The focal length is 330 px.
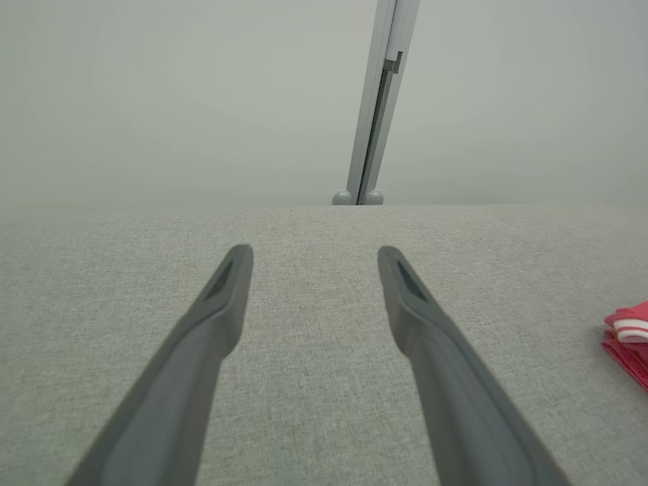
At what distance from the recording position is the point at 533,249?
12.75 inches

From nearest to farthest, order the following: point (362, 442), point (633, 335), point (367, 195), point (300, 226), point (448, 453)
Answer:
1. point (448, 453)
2. point (362, 442)
3. point (633, 335)
4. point (300, 226)
5. point (367, 195)

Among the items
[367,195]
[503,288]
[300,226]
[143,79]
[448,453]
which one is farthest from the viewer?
[367,195]

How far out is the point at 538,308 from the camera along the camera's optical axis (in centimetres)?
24.8

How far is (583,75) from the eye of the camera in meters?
0.63

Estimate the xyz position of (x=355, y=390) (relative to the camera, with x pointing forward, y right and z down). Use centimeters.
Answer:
(18.1, 1.7, 8.0)

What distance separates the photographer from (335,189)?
668mm

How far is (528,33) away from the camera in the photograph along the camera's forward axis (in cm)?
56.1

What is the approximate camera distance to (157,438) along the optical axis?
5.6cm

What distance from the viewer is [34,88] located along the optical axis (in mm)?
466

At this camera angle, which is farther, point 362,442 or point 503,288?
point 503,288

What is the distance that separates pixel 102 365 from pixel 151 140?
46.5 cm

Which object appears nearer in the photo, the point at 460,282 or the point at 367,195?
the point at 460,282

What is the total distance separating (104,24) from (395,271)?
1.883 feet

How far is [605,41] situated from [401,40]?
41.9cm

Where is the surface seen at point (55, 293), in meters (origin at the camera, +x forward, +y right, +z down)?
(0.222, -0.183, 0.034)

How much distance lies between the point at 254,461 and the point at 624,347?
0.788ft

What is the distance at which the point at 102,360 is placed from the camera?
182 millimetres

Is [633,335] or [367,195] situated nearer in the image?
[633,335]

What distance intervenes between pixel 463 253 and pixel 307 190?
40.4 centimetres

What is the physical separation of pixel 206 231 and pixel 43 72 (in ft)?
1.35

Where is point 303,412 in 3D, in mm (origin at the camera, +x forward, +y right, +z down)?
(169, -10, 86)

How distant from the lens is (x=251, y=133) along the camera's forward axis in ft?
1.87
